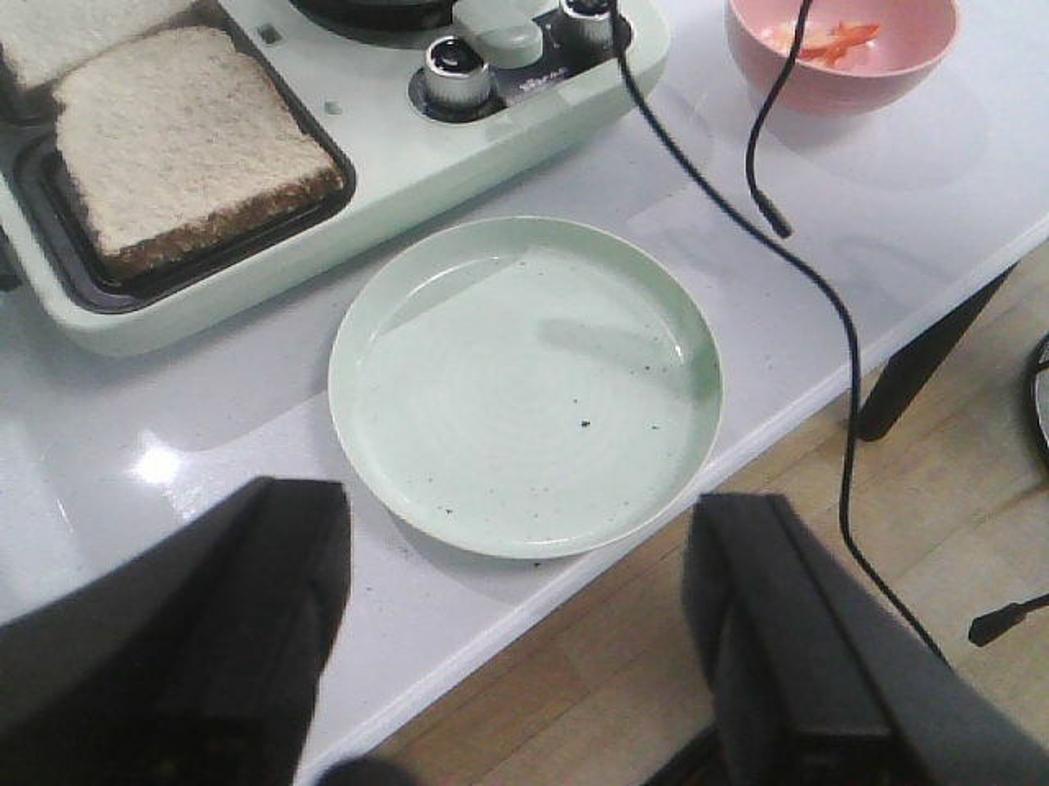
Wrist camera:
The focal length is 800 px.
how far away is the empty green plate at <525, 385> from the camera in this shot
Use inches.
15.4 inches.
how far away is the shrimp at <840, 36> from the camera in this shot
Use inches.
19.7 inches.
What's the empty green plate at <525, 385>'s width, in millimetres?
185 millimetres.
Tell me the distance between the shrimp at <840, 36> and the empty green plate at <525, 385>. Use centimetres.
30.8 centimetres.
